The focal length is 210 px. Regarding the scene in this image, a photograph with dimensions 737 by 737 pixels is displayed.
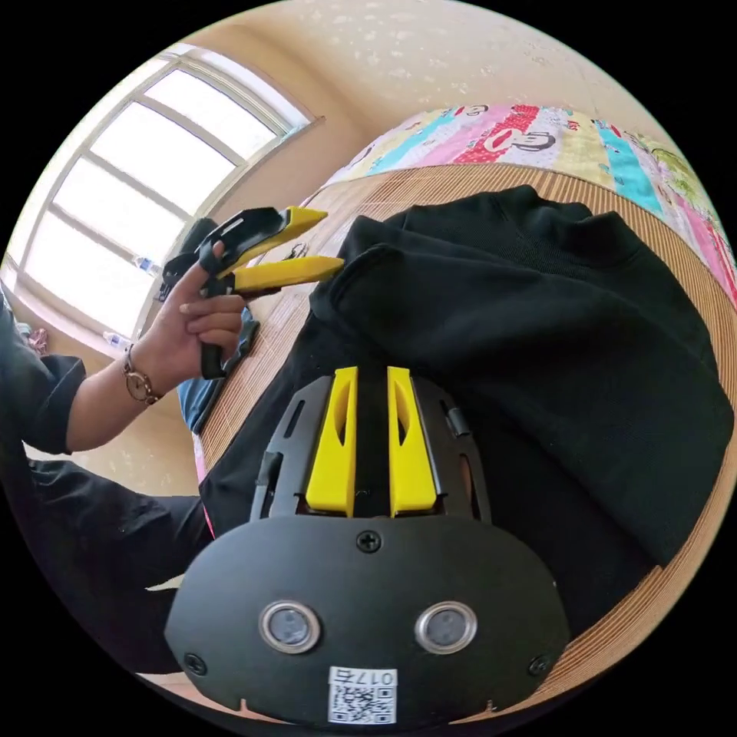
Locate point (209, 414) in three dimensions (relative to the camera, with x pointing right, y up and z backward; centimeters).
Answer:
(-44.7, -11.1, -49.7)

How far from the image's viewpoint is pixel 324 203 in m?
0.608

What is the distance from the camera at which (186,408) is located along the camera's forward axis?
0.491 m

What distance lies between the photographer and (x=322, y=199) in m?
0.638

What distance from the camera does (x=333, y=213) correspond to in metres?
0.523

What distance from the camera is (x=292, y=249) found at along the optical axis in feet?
1.834

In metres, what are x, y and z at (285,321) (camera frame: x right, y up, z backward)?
(-0.176, 0.113, -0.423)

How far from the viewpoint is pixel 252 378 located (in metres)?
0.417

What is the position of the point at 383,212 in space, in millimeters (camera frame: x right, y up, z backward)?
(33, 360, -395)

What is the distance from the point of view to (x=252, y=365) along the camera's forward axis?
1.437ft

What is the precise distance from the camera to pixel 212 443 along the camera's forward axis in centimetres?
44.7

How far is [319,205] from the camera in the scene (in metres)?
0.623

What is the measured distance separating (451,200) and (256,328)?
509 millimetres
